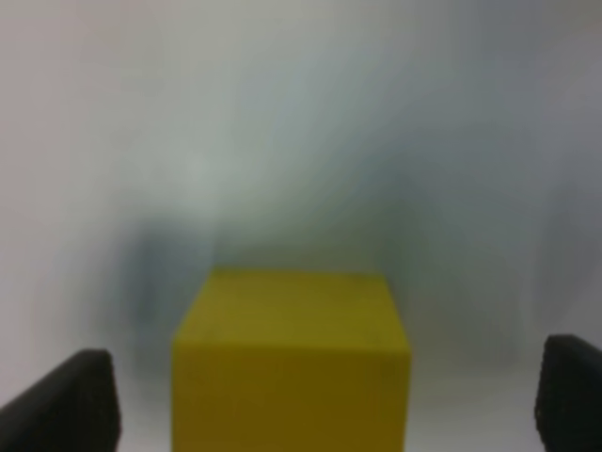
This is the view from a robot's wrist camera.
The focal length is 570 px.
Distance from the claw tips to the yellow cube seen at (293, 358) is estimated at 32 mm.
